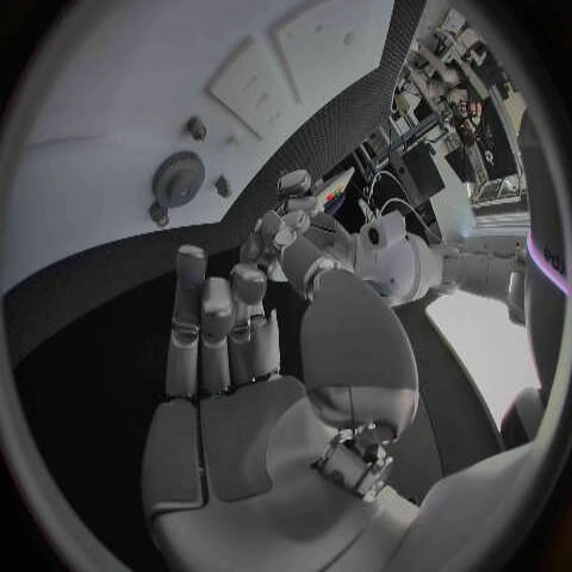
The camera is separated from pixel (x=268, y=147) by 21.3 centimeters.
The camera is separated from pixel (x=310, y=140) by 27.1 centimeters.
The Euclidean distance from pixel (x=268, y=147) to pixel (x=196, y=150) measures 12.3 centimeters.
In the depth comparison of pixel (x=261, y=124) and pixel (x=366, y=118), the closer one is pixel (x=261, y=124).
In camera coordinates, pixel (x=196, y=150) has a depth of 13.1 centimeters.
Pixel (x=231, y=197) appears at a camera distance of 26.9 centimeters.
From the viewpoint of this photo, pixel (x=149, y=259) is 21.5 centimeters away.
